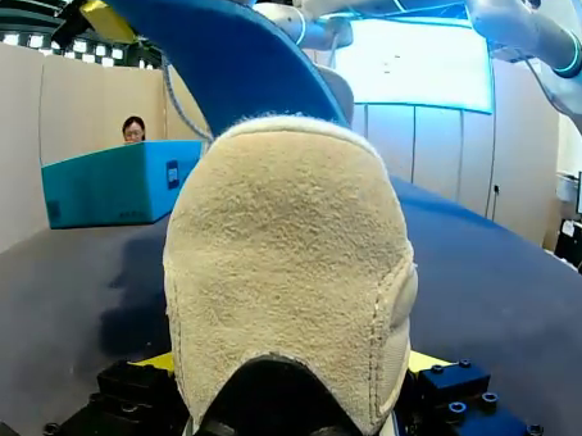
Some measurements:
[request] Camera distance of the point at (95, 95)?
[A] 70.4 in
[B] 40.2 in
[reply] A
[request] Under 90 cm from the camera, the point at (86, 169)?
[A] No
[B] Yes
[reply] B
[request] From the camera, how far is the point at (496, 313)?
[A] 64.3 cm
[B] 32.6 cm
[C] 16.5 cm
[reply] C
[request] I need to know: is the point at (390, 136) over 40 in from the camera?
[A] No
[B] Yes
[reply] B
